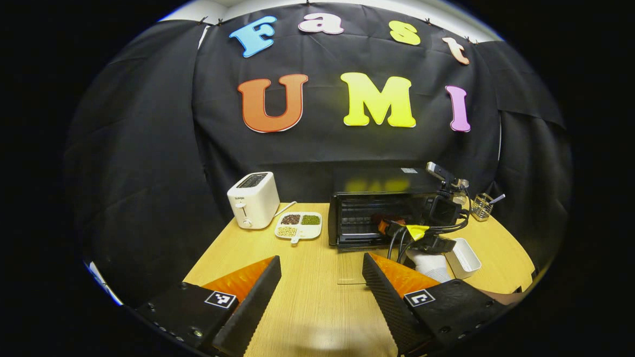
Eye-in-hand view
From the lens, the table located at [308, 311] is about twenty-four centimetres away.
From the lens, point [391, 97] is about sixty-one centimetres away.
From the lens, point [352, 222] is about forty-seven centimetres away.
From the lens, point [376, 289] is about nine centimetres away.
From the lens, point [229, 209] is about seventy-four centimetres away.
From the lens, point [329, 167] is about sixty-nine centimetres away.
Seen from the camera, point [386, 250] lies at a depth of thirty-nine centimetres.
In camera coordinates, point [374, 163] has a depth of sixty-eight centimetres.
